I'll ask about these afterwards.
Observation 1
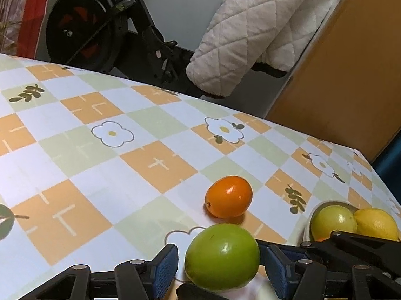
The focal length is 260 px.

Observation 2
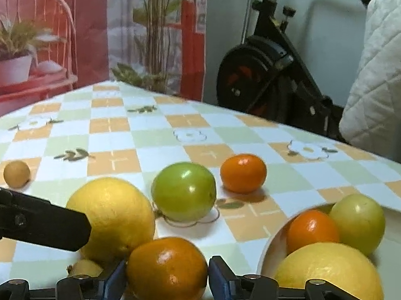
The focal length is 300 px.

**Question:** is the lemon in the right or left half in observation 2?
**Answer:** Left

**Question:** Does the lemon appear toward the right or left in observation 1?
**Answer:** Right

